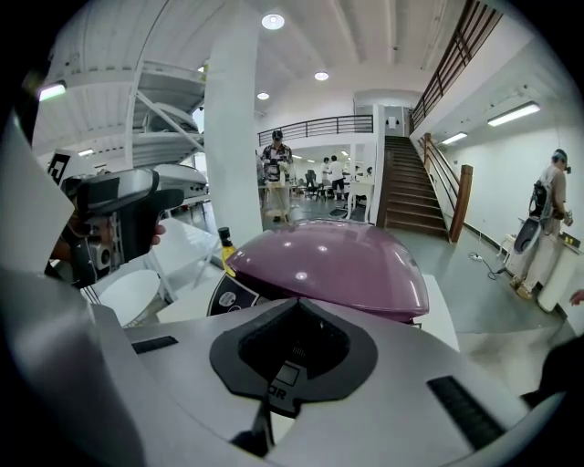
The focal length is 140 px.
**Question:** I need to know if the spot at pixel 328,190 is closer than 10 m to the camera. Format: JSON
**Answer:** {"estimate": true}

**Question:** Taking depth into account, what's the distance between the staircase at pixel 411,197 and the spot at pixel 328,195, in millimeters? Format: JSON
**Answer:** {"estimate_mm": 3327}

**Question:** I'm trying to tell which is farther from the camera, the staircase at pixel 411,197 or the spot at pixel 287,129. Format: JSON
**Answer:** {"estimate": "spot at pixel 287,129"}

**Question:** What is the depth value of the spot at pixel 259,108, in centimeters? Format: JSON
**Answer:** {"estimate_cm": 593.5}

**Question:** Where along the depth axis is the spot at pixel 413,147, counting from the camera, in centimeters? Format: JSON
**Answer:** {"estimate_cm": 355.0}

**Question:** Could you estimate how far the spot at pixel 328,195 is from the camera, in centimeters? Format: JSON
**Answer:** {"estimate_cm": 541.7}

